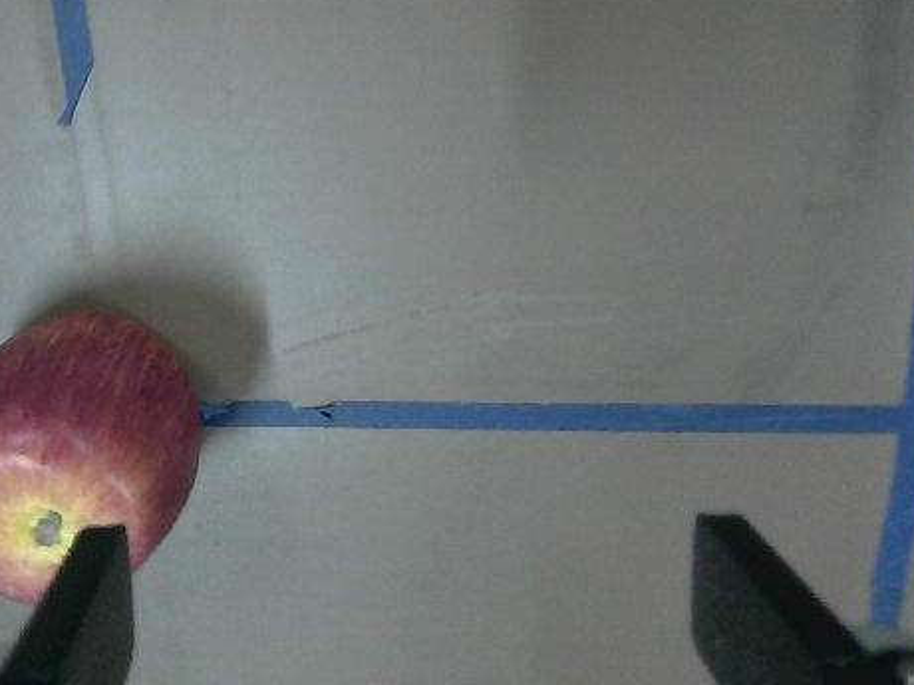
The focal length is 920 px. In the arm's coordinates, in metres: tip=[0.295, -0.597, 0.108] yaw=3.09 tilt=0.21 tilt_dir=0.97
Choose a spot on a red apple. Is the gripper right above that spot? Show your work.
Red apple: at (70, 431)
Spot straight below the gripper: (424, 302)
Offset right in the image ≈ -0.090 m
Offset up in the image ≈ -0.021 m
Image right, in the arm's axes = (cos(yaw), sin(yaw)) = (cos(3.09), sin(3.09)) = (-0.999, 0.052)
Image up, in the arm's axes = (-sin(yaw), cos(yaw)) = (-0.052, -0.999)
Move = offset right × image right + offset up × image up = -0.090 × (-0.999, 0.052) + (-0.021) × (-0.052, -0.999) = (0.091, 0.016) m
Target = tip + move = (0.295, -0.597) + (0.091, 0.016) = (0.386, -0.581) m
Length of the move = √(0.091² + 0.016²) = 0.092 m
Lined up (within 0.02 m)? 0.092 ≥ 0.02, so no
